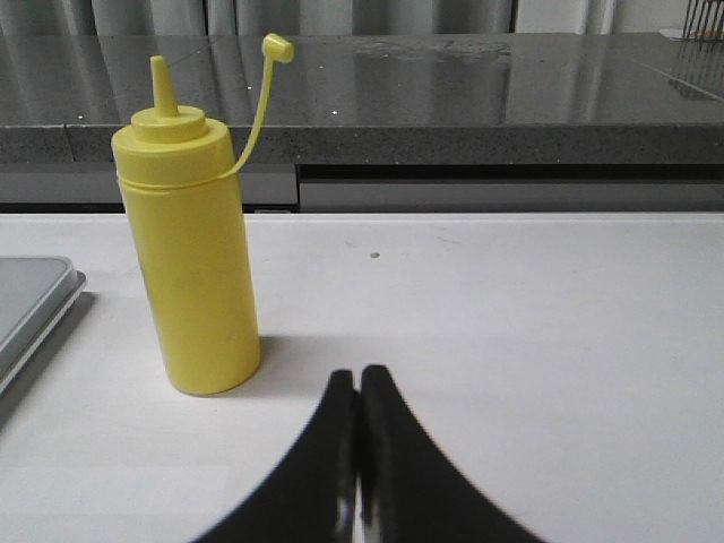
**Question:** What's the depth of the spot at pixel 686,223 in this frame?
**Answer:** About 56.2 cm

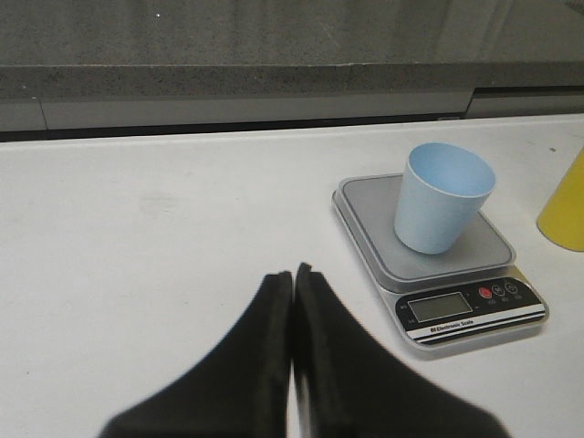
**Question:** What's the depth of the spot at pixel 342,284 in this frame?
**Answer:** About 42.6 cm

